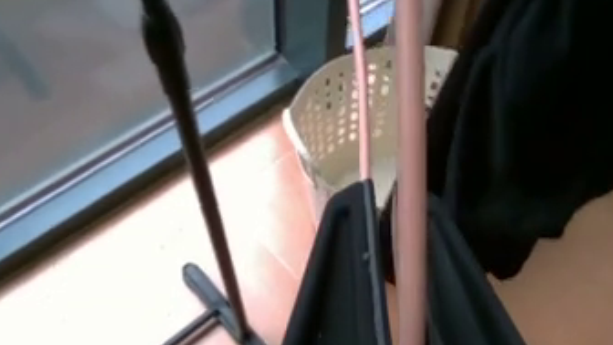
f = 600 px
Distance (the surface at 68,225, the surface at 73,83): 1.0 feet
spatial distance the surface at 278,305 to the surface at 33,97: 2.0 feet
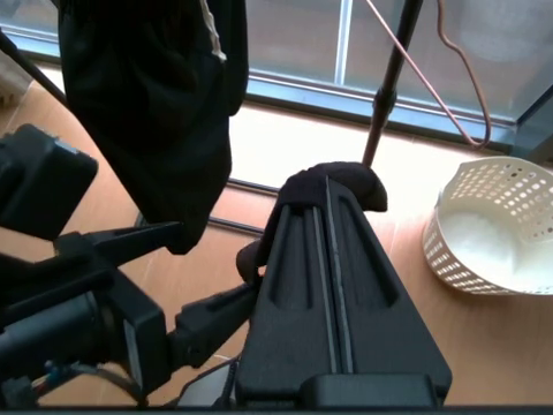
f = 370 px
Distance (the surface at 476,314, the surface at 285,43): 3.6 feet
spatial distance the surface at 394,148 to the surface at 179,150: 3.3 feet
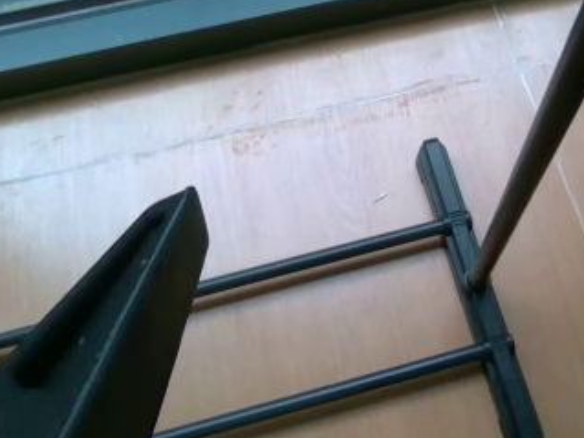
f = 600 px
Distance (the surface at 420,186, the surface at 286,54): 0.7 feet
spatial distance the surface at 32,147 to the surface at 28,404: 1.8 feet
